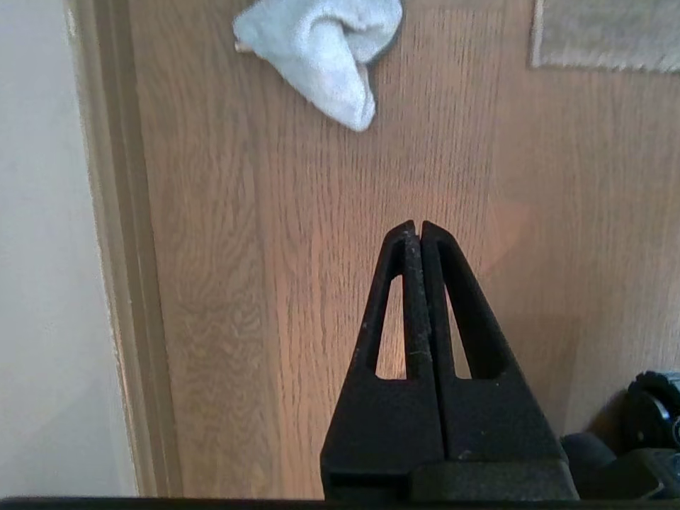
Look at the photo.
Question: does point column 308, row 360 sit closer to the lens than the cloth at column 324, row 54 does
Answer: Nope.

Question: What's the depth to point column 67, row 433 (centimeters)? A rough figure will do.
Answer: 44 cm.

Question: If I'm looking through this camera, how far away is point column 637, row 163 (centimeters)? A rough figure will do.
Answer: 47 cm.

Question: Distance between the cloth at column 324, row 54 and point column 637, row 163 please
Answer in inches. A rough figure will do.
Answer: 14 in.

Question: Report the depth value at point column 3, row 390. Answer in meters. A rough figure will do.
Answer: 0.36 m.

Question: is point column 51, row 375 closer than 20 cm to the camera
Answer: Nope.

